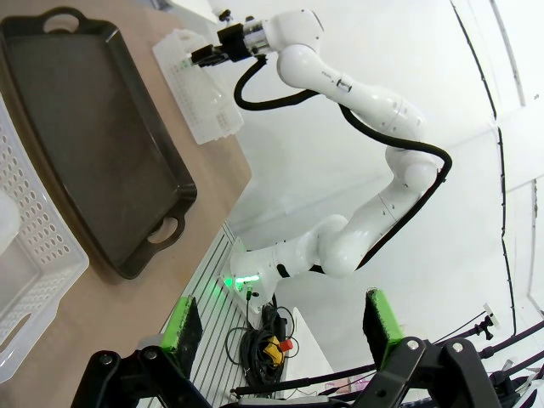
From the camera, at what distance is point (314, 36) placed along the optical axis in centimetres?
61.9

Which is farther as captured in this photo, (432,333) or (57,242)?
(432,333)

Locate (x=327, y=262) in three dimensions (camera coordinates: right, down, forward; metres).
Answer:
(0.156, 0.151, 0.841)

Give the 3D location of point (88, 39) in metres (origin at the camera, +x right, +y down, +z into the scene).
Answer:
(-0.319, -0.294, 0.417)

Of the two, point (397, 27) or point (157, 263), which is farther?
point (397, 27)

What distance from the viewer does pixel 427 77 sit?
1.31 m

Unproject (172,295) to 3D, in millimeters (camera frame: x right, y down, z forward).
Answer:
(-153, 136, 450)

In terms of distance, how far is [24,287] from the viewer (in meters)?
0.23

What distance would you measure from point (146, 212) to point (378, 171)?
1424 millimetres

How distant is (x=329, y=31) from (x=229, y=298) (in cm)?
125.3

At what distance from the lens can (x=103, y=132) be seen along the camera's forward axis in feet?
1.35

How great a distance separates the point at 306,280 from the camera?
1.90 m

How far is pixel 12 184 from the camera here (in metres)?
0.20

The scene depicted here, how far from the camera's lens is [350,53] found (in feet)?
4.36

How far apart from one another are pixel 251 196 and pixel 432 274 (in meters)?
1.25

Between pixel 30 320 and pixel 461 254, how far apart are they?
81.00 inches

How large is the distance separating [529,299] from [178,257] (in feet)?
8.91

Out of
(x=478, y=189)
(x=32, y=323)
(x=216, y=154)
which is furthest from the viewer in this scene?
(x=478, y=189)

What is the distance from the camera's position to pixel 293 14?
60.1 centimetres

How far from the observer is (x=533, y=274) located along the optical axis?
1.72 m

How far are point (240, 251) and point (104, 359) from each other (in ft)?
3.21

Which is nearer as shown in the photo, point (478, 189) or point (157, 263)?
point (157, 263)

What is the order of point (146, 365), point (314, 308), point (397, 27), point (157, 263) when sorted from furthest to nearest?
1. point (314, 308)
2. point (397, 27)
3. point (157, 263)
4. point (146, 365)
